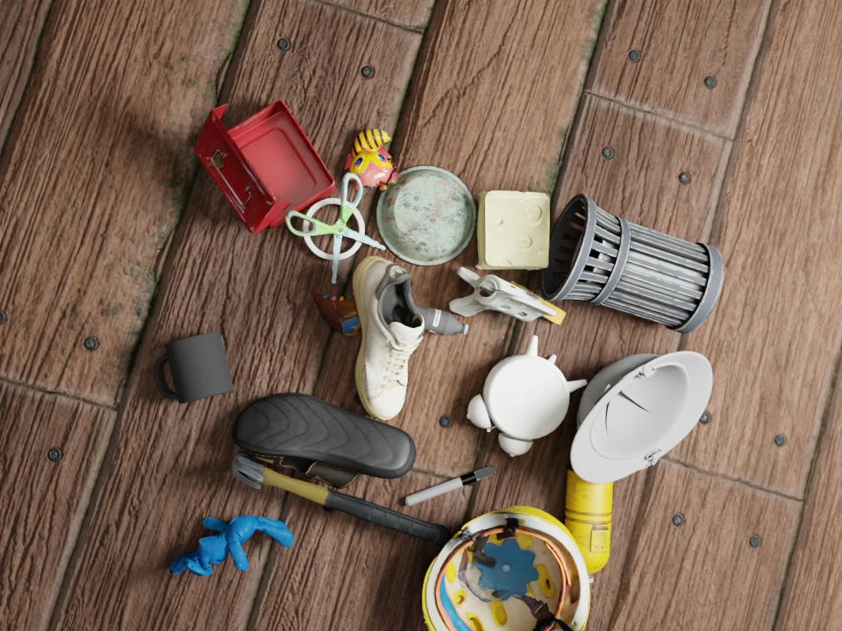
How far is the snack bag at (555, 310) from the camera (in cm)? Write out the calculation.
Edge pixels: (509, 282), (565, 316)
Actual size across the line of sight: about 10.2 cm
Size in the image = sqrt((565 - 509)^2 + (316 - 282)^2) = 66 px
Focal length: about 800 px
Distance from the camera = focal length * actual size / size in the image = 800 * 10.2 / 66 = 123.6 cm
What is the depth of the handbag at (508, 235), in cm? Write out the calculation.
Edge pixels: (513, 191), (513, 269)
Actual size across the line of sight: about 11.9 cm
Size in the image = 269 - 191 = 78 px
Distance from the camera = focal length * actual size / size in the image = 800 * 11.9 / 78 = 122.1 cm
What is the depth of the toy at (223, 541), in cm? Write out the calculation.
Edge pixels: (169, 569), (292, 534)
Actual size across the line of sight: about 18.1 cm
Size in the image = sqrt((292 - 169)^2 + (569 - 534)^2) = 128 px
Distance from the camera = focal length * actual size / size in the image = 800 * 18.1 / 128 = 113.1 cm
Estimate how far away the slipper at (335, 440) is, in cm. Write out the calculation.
Edge pixels: (240, 412), (412, 467)
Actual size across the line of sight: about 26.2 cm
Size in the image = sqrt((412 - 240)^2 + (467 - 412)^2) = 181 px
Distance from the camera = focal length * actual size / size in the image = 800 * 26.2 / 181 = 115.8 cm
